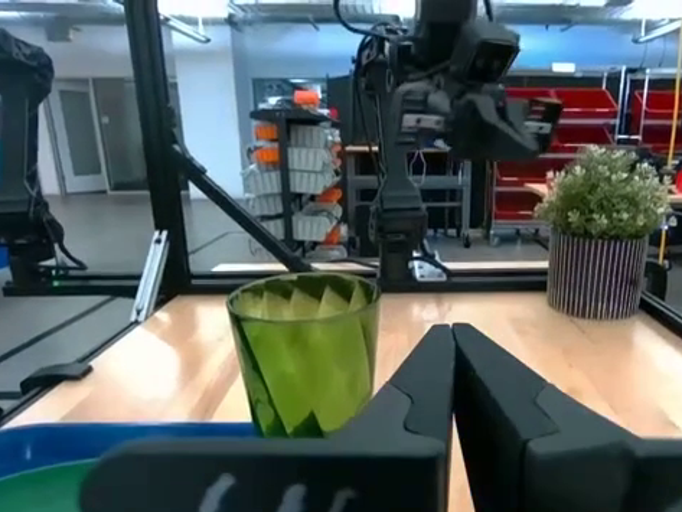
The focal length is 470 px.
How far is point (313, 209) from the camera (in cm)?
287.7
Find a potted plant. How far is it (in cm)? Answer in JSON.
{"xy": [604, 208], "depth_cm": 60.2}
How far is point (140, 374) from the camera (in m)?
0.506
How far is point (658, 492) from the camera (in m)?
0.036
